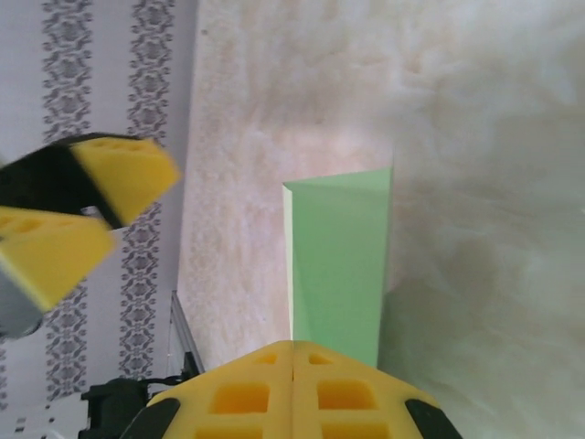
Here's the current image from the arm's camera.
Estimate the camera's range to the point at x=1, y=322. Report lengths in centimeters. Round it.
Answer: 13 centimeters
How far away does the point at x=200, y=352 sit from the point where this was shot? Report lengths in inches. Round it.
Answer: 20 inches
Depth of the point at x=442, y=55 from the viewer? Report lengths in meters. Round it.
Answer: 0.15 meters
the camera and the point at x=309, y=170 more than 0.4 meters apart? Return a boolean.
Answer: False
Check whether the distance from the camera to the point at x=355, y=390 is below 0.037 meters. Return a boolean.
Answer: False
